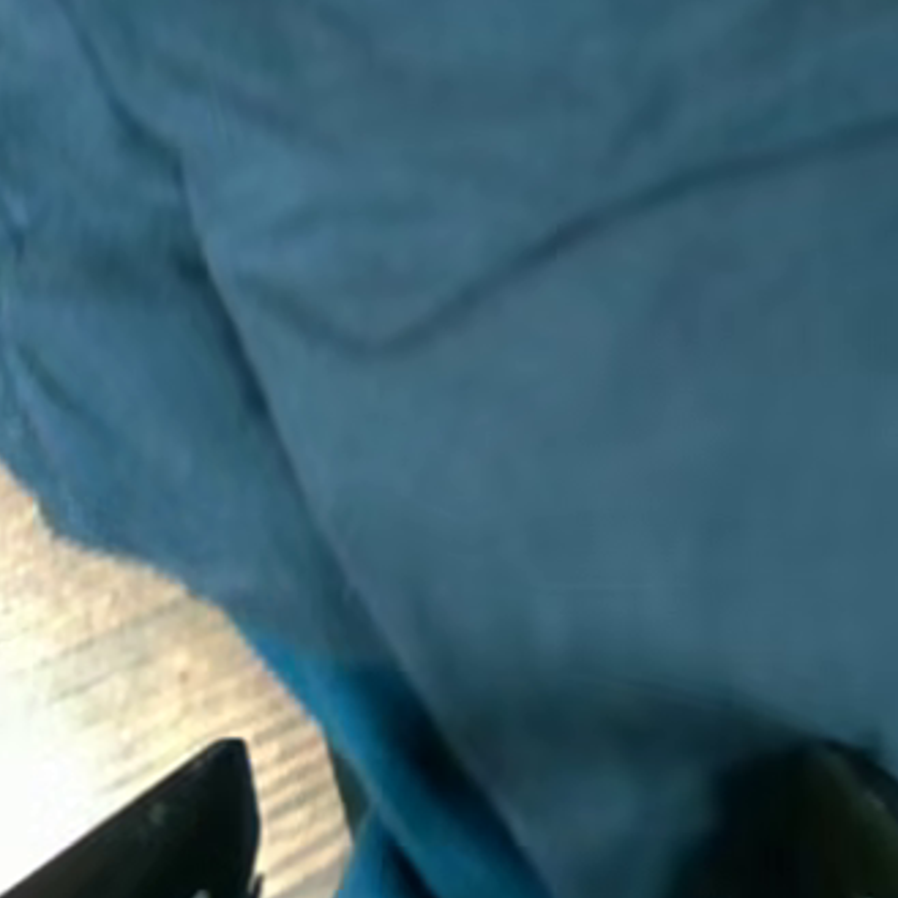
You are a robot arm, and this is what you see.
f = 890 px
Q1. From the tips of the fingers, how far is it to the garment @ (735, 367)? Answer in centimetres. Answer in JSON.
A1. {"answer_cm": 4.9}

